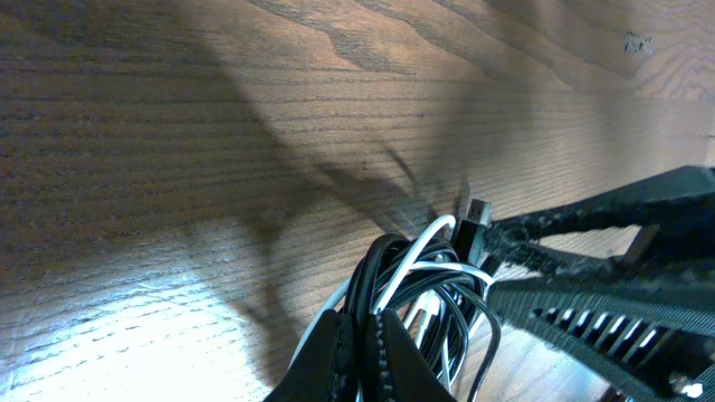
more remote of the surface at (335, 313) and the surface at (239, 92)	the surface at (239, 92)
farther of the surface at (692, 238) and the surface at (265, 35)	the surface at (692, 238)
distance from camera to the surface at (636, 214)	13.8cm
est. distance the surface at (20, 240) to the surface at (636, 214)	19.3cm
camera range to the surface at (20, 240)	8.5cm
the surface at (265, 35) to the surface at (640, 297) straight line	13.8cm
